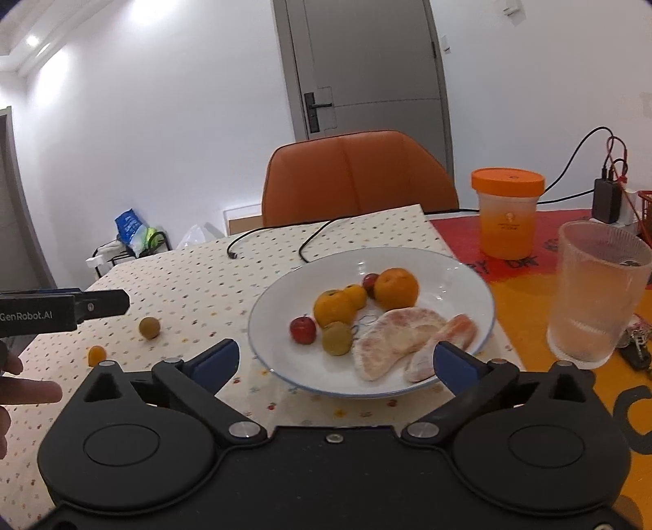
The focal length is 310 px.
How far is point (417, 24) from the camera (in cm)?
127.0
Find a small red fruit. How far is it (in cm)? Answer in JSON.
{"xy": [302, 329], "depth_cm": 25.6}
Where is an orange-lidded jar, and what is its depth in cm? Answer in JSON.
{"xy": [507, 212], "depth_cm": 32.4}
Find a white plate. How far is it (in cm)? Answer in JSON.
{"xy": [469, 281], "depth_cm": 25.7}
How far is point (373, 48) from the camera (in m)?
1.356
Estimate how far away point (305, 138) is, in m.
1.588
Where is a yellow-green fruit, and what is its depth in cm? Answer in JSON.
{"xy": [337, 337], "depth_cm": 23.5}
